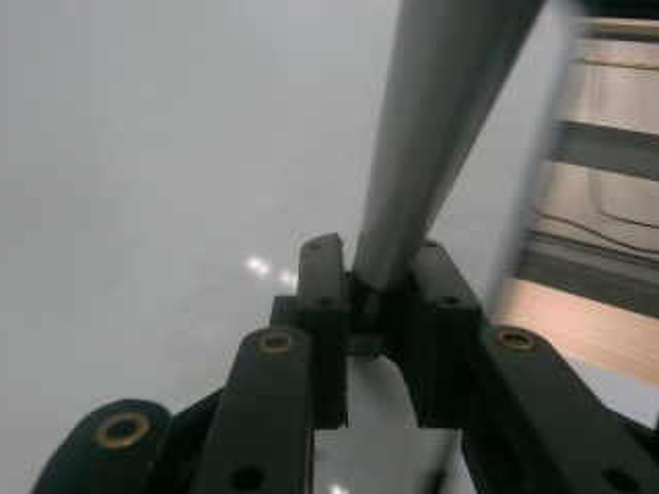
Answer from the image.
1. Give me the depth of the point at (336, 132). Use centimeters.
14.2
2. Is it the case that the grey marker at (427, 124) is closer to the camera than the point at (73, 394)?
Yes
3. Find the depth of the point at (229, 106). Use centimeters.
16.1
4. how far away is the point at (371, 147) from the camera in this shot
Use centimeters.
13.7
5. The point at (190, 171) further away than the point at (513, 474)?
Yes
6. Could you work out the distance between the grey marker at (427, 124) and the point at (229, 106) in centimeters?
12.5
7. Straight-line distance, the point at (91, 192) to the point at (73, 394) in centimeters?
7.4
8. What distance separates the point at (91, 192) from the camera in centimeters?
17.1
